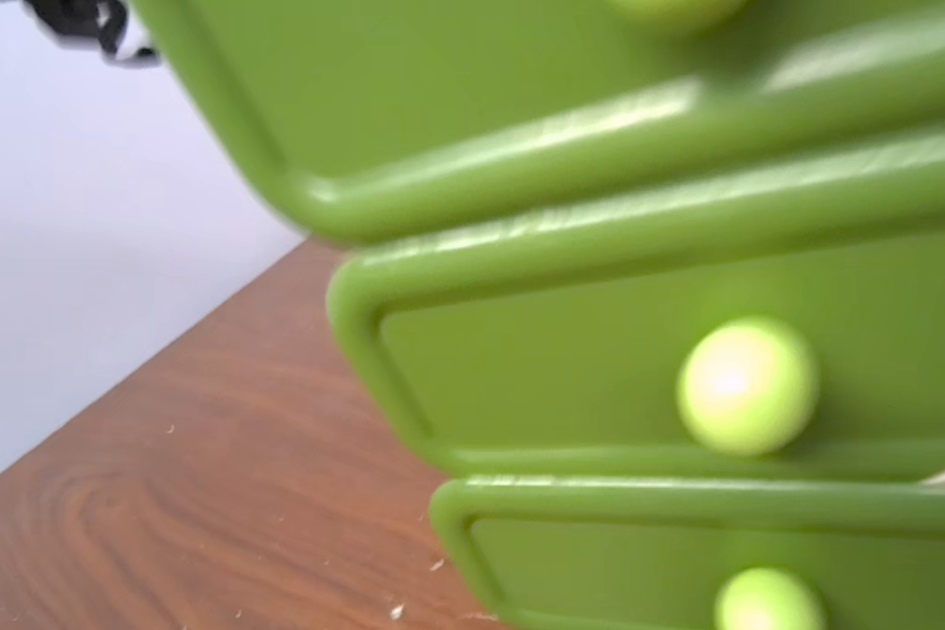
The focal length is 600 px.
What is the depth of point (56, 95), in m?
0.559
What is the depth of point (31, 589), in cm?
36.0
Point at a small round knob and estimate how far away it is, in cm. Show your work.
Position in the image: (746, 381)
Edges: (679, 403), (815, 372)
Span in the image = √((815 − 679)² + (403 − 372)²) = 139 px
True span ≈ 2.3 cm
Distance = focal length × true span / span in the image = 600 × 2.3 / 139 = 9.9 cm
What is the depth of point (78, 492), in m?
0.435
